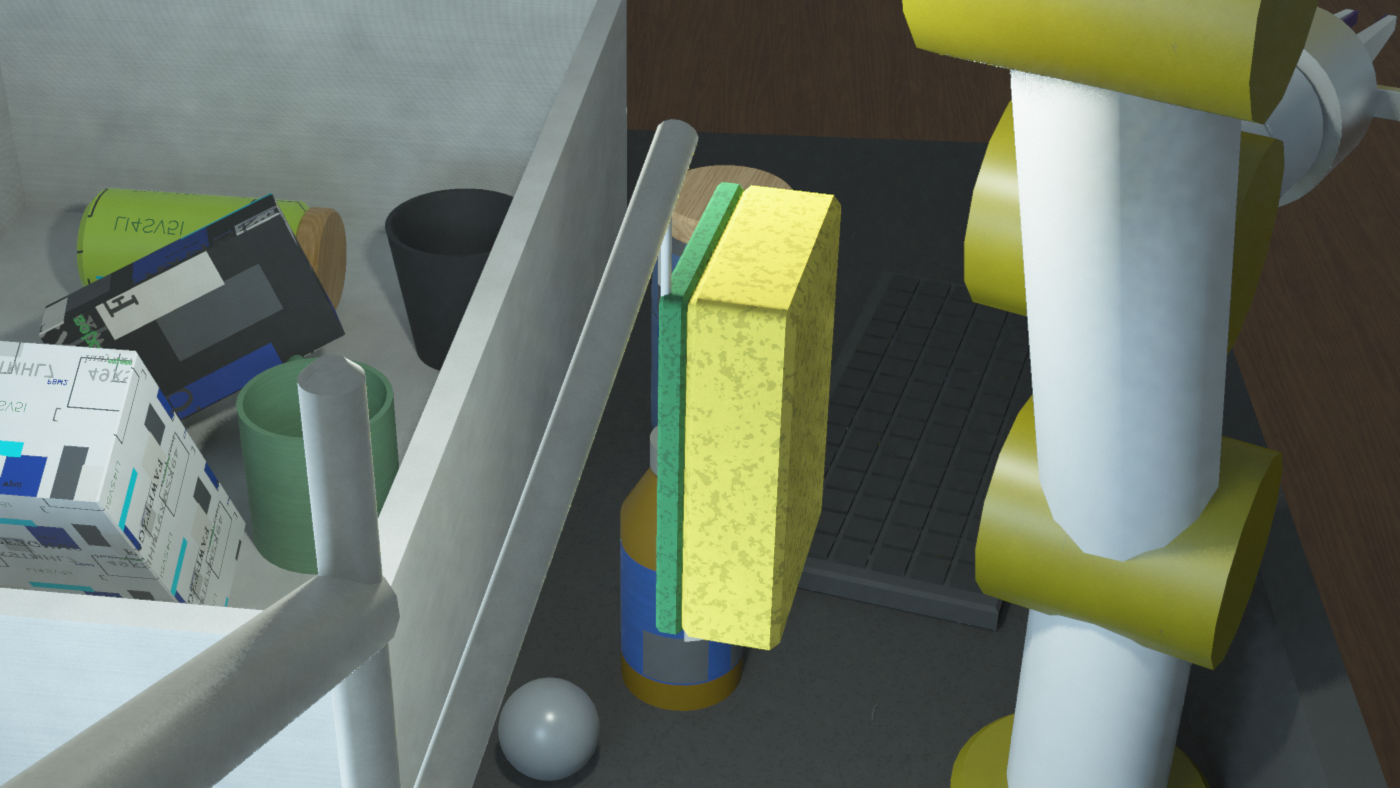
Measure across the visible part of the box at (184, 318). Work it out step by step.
Real size ≈ 8.5 cm
Opposite edges: (152, 253), (224, 397)
Apparent size = √((224 - 152)² + (397 - 253)²) = 161 px
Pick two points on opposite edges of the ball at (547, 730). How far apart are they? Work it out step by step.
Real size ≈ 4.2 cm
Opposite edges: (513, 765), (585, 693)
Apparent size = √((585 - 513)² + (765 - 693)²) = 102 px
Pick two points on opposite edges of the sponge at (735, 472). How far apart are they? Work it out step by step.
Real size ≈ 10.6 cm
Opposite edges: (725, 642), (754, 186)
Apparent size = √((754 - 725)² + (642 - 186)²) = 457 px
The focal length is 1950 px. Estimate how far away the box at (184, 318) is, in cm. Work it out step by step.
Depth = focal length × real size / apparent size = 1950 × 8.5 / 161 = 103.0 cm
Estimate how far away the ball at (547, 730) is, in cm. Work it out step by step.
Depth = focal length × real size / apparent size = 1950 × 4.2 / 102 = 80.3 cm
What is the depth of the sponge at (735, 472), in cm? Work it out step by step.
Depth = focal length × real size / apparent size = 1950 × 10.6 / 457 = 45.2 cm
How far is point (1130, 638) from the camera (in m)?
0.70
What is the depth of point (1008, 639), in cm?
91.2
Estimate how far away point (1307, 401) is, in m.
2.32
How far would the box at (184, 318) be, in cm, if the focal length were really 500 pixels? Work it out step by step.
Depth = focal length × real size / apparent size = 500 × 8.5 / 161 = 26.4 cm
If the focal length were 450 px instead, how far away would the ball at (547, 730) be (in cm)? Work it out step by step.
Depth = focal length × real size / apparent size = 450 × 4.2 / 102 = 18.5 cm
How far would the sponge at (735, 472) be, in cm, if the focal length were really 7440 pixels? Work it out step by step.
Depth = focal length × real size / apparent size = 7440 × 10.6 / 457 = 172.6 cm
